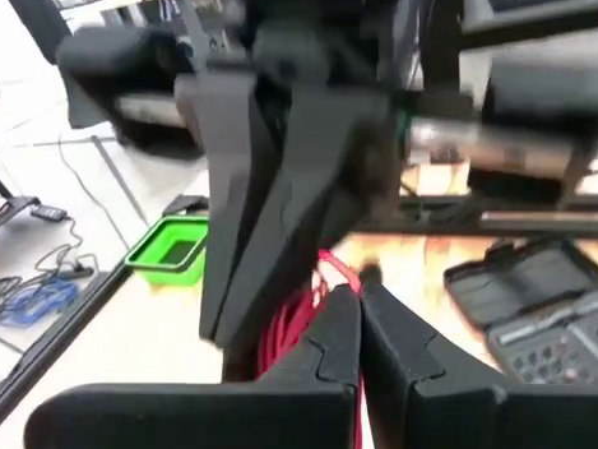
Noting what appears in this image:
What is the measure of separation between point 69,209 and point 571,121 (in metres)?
3.10

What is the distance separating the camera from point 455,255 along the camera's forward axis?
54.2cm

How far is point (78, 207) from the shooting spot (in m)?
2.79

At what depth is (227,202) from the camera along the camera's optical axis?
0.415ft

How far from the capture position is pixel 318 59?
0.416 feet

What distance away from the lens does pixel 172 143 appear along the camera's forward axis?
0.17 m

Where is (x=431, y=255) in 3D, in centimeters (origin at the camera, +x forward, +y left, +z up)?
(55.5, -18.2, -4.3)

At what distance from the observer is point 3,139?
12.885ft

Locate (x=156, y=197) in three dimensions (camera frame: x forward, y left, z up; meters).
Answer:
(2.646, 0.891, 0.172)

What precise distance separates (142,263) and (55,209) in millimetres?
2496

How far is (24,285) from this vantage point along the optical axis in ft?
7.25

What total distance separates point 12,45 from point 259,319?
5049 mm

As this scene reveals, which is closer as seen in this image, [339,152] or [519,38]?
[339,152]

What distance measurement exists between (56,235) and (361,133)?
284.9cm

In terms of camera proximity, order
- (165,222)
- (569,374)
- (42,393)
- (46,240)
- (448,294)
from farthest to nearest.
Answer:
(46,240) → (165,222) → (42,393) → (448,294) → (569,374)

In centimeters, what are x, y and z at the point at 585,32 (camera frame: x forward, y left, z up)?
(73.0, -53.0, 35.5)

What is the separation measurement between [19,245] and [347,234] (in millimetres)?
2967

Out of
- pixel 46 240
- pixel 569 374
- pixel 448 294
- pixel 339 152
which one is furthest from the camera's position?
pixel 46 240

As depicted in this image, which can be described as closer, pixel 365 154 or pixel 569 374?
pixel 365 154

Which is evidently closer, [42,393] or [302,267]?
[302,267]

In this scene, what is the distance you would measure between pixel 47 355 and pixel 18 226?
265.6 cm

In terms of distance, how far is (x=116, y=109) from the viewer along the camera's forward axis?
0.17 meters

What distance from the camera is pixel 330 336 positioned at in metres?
0.07
